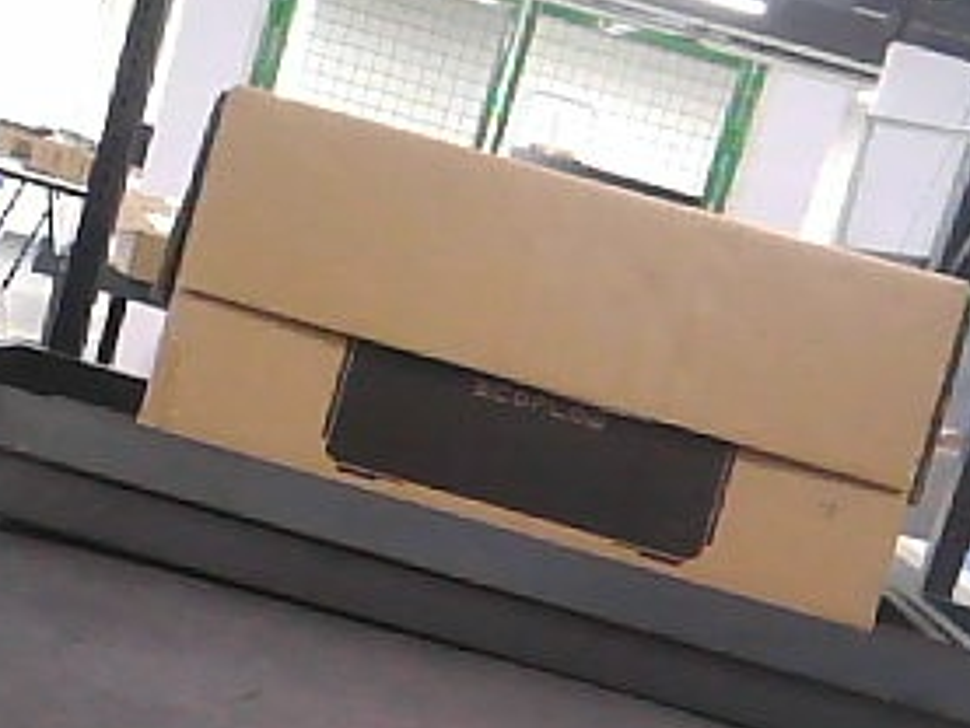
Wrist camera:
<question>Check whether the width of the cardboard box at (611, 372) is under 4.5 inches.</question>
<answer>Nope</answer>
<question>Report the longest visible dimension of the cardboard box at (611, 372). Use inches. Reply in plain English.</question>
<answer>A ruler laid along the cardboard box at (611, 372) would read about 18.0 inches.</answer>
